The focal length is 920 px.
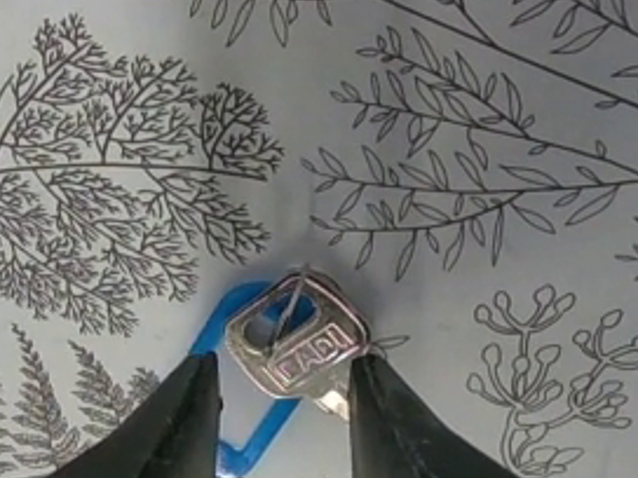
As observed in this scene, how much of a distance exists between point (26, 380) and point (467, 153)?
0.336ft

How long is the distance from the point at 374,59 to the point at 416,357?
0.052 metres

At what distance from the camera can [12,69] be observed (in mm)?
158

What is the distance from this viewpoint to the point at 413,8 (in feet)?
0.446

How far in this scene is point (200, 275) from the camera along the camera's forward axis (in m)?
0.165

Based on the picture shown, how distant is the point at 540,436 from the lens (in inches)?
6.28

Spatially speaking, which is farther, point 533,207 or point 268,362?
point 268,362

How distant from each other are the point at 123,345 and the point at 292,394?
3.5cm

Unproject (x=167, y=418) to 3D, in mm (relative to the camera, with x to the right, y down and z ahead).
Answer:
(-19, 22, 112)

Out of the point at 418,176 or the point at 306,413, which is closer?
the point at 418,176

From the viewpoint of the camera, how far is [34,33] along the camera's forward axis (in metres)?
0.154

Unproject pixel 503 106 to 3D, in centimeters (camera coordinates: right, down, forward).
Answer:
(2.7, -2.0, 13.8)

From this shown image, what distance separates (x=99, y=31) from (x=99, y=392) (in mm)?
72

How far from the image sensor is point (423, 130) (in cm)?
14.3

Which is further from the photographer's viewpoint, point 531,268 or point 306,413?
point 306,413

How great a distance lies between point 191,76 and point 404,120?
0.117ft

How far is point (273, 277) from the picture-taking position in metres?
0.161

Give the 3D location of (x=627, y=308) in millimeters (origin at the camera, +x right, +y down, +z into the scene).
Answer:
(49, 11, 146)

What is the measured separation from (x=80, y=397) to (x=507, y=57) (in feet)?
0.352

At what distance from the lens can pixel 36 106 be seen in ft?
0.523

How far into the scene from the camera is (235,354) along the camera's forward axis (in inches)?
6.55
